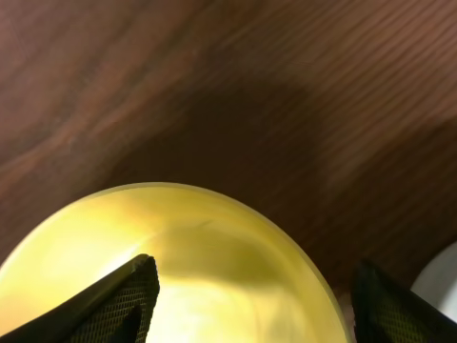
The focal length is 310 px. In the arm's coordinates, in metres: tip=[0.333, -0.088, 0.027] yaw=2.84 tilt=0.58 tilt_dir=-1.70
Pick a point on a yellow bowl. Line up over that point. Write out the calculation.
Yellow bowl: pixel (246, 293)
Where the gripper would land: (259, 265)
Offset right in the picture ≈ -0.006 m
Offset up in the picture ≈ -0.012 m
Picture right, in the arm's axes = (cos(yaw), sin(yaw)) = (cos(2.84), sin(2.84)) = (-0.955, 0.297)
Picture up, in the arm's axes = (-sin(yaw), cos(yaw)) = (-0.297, -0.955)
Move = offset right × picture right + offset up × picture up = -0.006 × (-0.955, 0.297) + (-0.012) × (-0.297, -0.955) = (0.009, 0.010) m
New position = tip + move = (0.333, -0.088) + (0.009, 0.010) = (0.342, -0.078) m
Length of the move = √(0.009² + 0.010²) = 0.013 m
Lined up already (within 0.02 m)? 0.013 < 0.02, so yes
